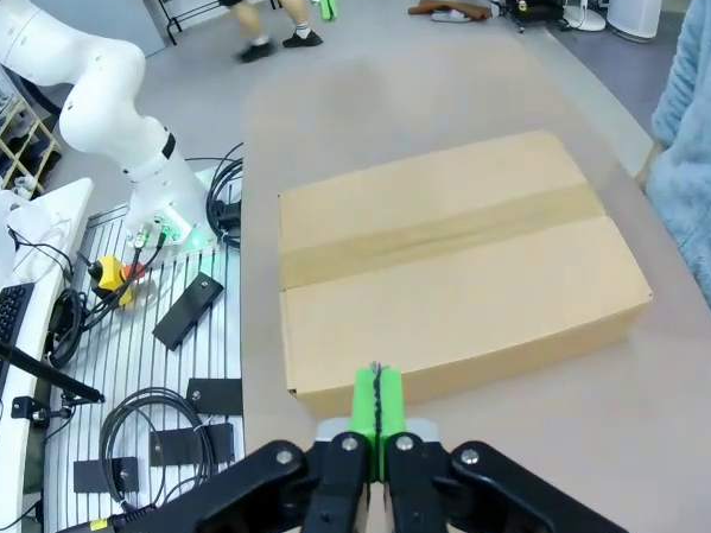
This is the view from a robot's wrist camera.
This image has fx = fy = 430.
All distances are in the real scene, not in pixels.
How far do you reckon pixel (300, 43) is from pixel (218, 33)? 1.05 meters
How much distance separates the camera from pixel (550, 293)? 0.36 meters
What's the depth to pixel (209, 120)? 2.37 meters
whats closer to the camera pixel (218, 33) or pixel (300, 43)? pixel (300, 43)
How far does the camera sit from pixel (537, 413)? 0.40 meters
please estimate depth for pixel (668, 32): 2.25 meters
